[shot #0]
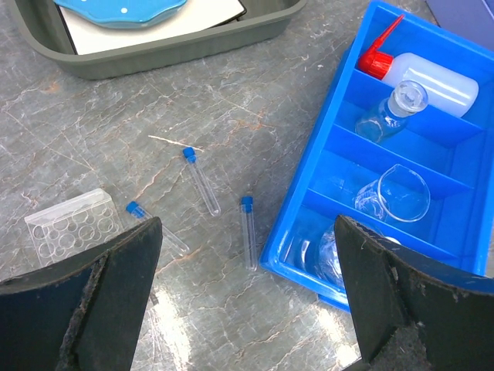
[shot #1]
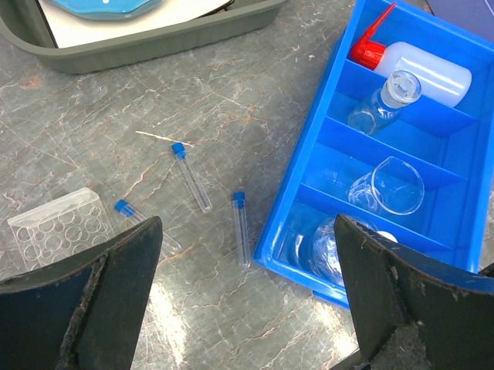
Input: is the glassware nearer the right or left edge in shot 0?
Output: Right.
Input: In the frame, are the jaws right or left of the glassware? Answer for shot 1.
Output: Left.
